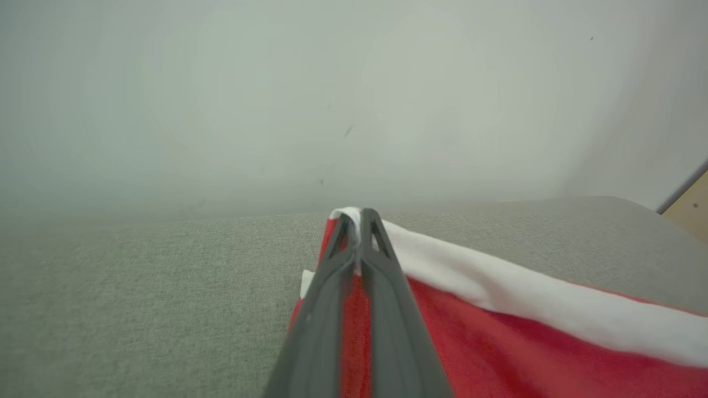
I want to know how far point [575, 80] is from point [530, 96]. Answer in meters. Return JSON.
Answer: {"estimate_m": 0.095}
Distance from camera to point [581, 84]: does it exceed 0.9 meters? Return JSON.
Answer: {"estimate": false}
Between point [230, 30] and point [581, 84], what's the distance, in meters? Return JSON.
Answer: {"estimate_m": 0.566}
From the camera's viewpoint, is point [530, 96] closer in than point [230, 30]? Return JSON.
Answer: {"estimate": false}
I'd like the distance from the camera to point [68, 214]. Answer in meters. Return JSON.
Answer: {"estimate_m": 0.337}
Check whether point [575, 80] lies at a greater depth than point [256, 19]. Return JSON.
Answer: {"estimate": true}
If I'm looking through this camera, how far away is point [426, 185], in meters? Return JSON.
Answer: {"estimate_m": 0.496}
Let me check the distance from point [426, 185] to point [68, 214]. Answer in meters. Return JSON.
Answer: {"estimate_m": 0.529}
